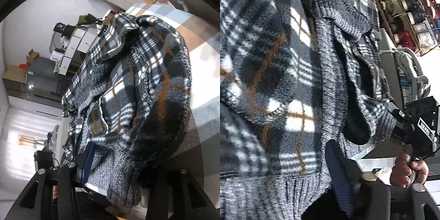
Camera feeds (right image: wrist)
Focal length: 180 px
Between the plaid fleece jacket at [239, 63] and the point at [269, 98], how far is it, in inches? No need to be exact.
1 inch
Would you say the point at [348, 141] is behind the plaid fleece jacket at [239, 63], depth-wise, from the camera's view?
yes
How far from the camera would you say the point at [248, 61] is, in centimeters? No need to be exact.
10 centimeters
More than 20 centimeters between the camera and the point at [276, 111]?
no
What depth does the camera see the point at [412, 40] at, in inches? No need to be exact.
53 inches
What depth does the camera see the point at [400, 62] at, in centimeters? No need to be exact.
50 centimeters
